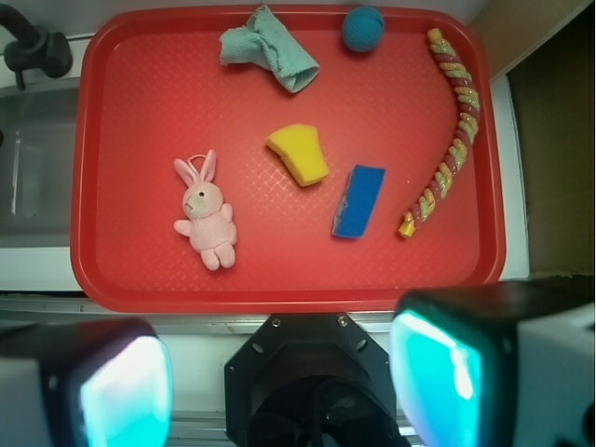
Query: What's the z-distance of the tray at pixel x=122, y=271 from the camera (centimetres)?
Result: 28.2 centimetres.
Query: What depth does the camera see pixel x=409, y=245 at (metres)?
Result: 0.291 metres.
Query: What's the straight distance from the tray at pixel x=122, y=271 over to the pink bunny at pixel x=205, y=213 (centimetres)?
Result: 10.3 centimetres.
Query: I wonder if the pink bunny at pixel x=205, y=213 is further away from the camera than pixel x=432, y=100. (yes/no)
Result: No.
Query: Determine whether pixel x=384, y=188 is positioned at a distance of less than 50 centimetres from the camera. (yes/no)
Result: Yes.
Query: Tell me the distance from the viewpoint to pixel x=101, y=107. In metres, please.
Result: 0.294 metres.
